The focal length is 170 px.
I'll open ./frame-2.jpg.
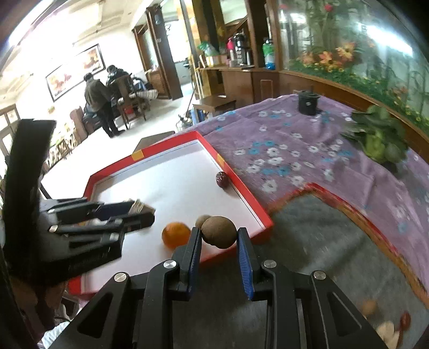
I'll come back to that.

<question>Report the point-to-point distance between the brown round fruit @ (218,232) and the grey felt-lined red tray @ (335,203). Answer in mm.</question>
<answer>176 mm</answer>
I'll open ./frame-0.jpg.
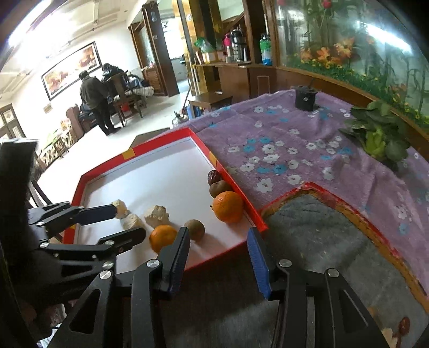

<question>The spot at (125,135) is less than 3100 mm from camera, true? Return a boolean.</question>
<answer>true</answer>
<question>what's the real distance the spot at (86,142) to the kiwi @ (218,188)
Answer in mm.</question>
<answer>3819 mm</answer>
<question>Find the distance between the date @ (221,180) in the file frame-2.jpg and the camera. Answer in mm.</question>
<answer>231 mm</answer>
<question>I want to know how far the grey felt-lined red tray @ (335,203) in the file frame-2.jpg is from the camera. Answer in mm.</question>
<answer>182 mm</answer>
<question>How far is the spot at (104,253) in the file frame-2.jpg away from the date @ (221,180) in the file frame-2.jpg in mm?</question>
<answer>176 mm</answer>
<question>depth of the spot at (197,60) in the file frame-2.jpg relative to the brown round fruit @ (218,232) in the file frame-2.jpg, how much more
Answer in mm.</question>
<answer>1427 mm</answer>
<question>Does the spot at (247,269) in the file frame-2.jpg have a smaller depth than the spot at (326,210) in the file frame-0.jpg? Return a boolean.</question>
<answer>true</answer>
